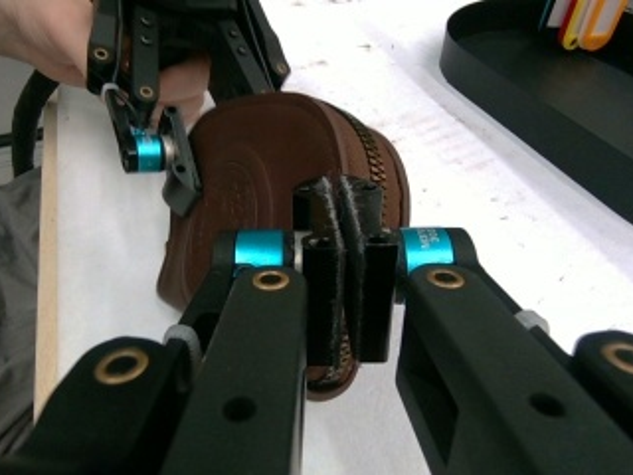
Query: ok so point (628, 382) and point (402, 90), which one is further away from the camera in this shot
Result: Point (402, 90) is further.
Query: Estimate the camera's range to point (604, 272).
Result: Estimated at 206 mm.
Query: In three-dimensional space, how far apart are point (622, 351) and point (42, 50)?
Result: Just about 277 mm.
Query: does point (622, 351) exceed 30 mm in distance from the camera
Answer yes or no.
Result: yes
